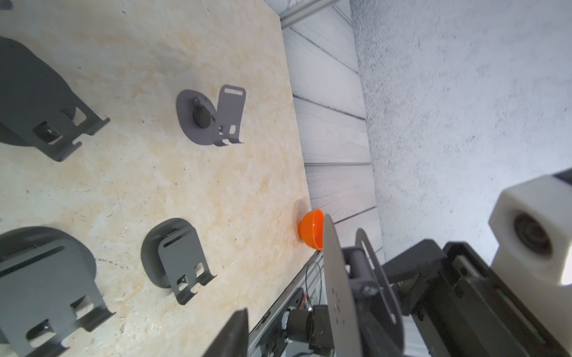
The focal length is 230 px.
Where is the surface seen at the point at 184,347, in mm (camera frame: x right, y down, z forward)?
(-139, 218, 304)

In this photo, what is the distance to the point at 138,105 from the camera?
29.5 cm

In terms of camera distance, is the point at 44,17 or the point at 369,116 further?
the point at 369,116

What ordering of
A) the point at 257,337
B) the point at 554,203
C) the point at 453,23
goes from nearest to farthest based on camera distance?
the point at 554,203, the point at 257,337, the point at 453,23

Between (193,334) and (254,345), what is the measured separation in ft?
0.50

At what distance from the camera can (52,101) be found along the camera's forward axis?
0.692 feet

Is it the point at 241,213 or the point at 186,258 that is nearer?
the point at 186,258

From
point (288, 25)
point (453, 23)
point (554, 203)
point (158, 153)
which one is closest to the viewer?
point (554, 203)

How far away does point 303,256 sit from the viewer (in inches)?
26.57

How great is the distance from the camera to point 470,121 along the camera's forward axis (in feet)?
1.89

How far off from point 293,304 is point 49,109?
21.27 inches

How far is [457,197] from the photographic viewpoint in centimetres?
60.8

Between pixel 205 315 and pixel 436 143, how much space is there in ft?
2.20

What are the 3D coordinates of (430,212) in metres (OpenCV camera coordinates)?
(0.426, 0.093, 0.641)

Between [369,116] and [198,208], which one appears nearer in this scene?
[198,208]

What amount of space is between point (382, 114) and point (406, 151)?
12.5 centimetres

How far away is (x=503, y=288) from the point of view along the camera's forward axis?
0.13 meters

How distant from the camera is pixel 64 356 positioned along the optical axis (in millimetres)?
204

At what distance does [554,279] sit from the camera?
0.09 meters

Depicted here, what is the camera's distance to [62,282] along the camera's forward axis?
19.7 cm

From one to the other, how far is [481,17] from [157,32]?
0.70m

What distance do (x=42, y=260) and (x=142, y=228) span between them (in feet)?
0.30

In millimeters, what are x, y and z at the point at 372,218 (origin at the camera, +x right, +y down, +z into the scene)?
(279, 123, 711)
